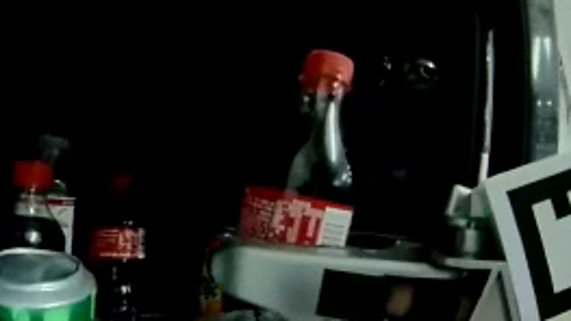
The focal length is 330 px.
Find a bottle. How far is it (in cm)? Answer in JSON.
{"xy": [118, 235], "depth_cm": 30.7}
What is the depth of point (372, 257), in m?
0.124
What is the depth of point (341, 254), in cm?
13.0
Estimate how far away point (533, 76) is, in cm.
19.4
